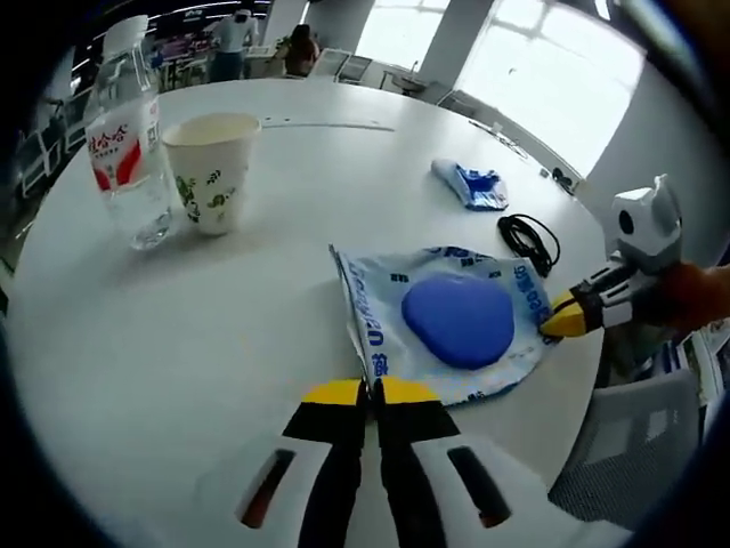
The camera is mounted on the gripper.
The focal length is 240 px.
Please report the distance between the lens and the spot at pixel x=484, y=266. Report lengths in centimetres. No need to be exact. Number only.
21
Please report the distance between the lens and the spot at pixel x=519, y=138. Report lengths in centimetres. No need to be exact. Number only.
178
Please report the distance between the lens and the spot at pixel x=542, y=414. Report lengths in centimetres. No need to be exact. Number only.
14
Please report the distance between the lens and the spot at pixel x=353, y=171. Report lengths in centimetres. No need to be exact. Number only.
27
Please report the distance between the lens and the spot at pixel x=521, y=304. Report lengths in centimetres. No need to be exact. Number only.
20
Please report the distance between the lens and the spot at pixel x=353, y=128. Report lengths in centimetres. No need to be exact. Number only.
38
